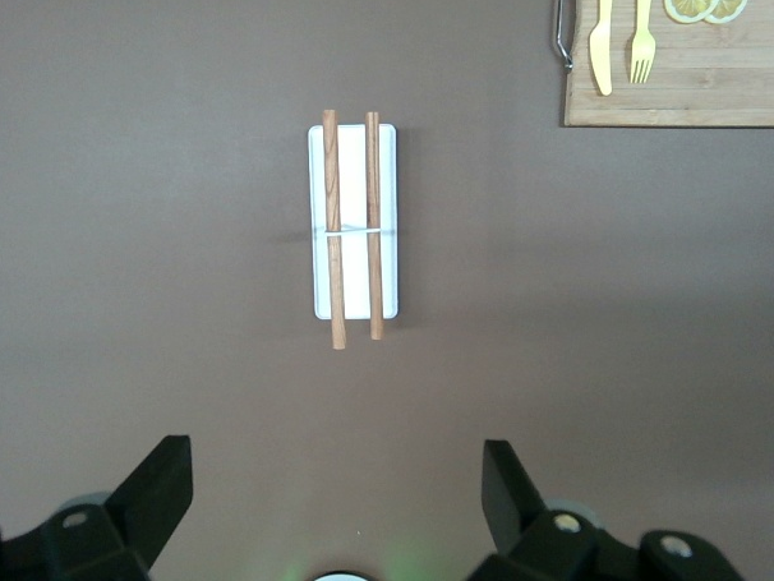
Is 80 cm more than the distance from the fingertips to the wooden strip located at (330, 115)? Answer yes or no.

yes

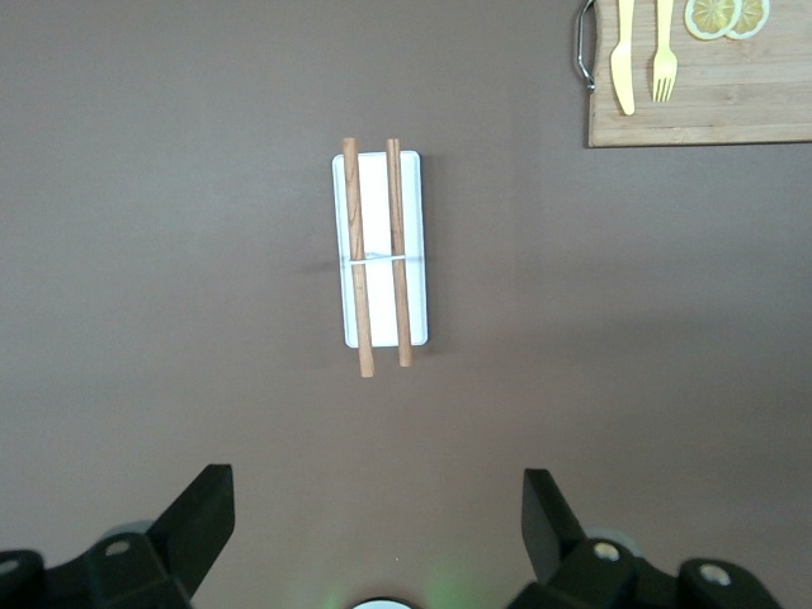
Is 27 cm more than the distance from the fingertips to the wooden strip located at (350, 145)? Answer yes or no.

no

